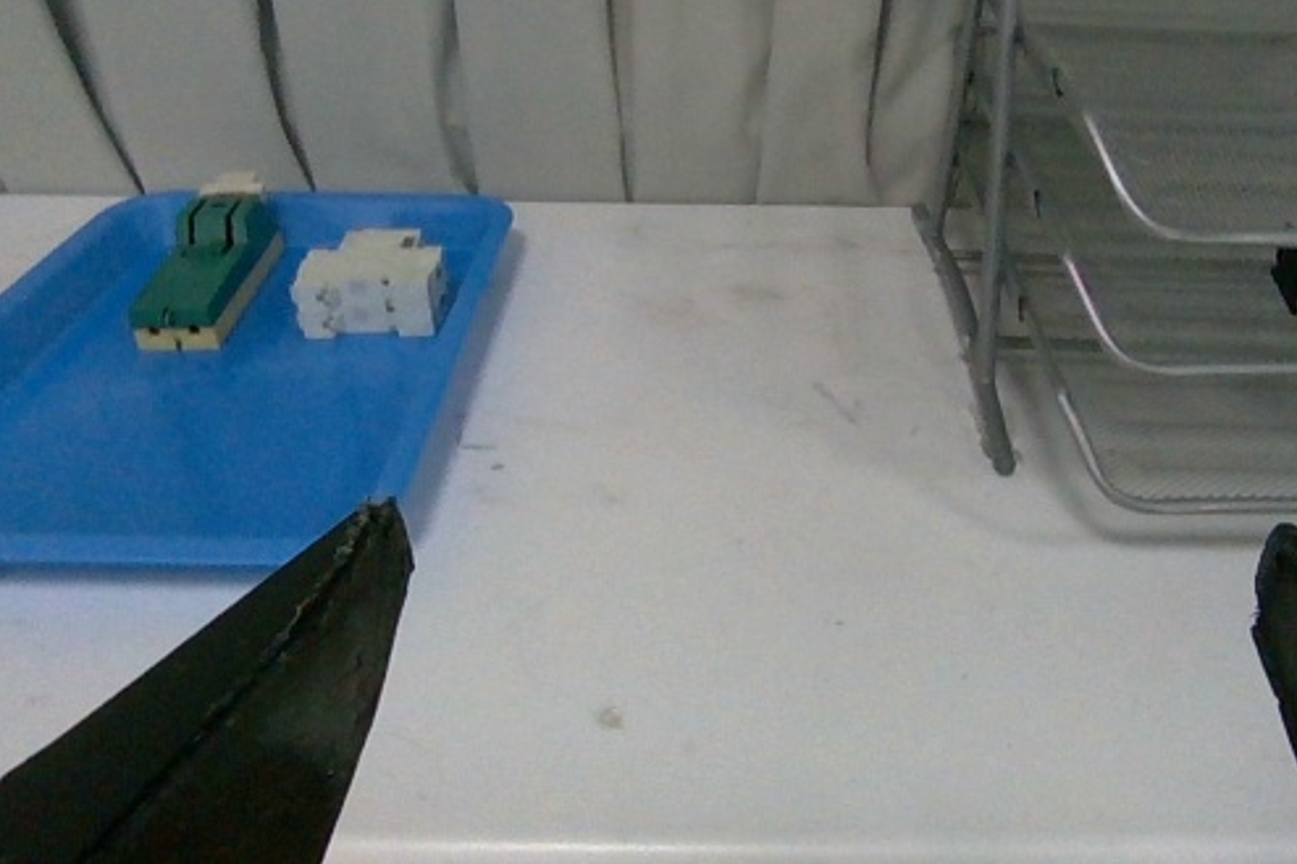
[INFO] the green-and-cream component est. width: 0.06 m
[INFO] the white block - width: 0.08 m
